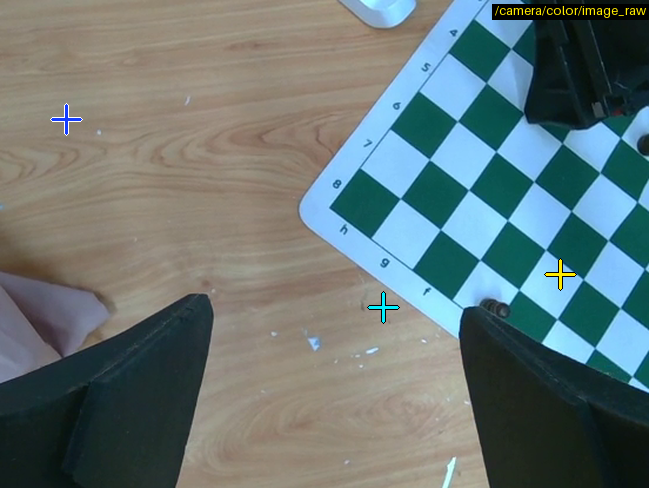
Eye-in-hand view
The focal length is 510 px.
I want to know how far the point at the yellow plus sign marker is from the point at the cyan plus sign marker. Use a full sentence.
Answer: The 3D distance between the point at the yellow plus sign marker and the point at the cyan plus sign marker comes to 13.8 cm.
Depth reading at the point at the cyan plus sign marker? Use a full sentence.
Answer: The point at the cyan plus sign marker appears at a camera distance of 36.3 cm.
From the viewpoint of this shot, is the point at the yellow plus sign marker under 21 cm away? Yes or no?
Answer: no
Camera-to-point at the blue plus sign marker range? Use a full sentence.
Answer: Judging by eye, the point at the blue plus sign marker is 35.1 cm from the camera.
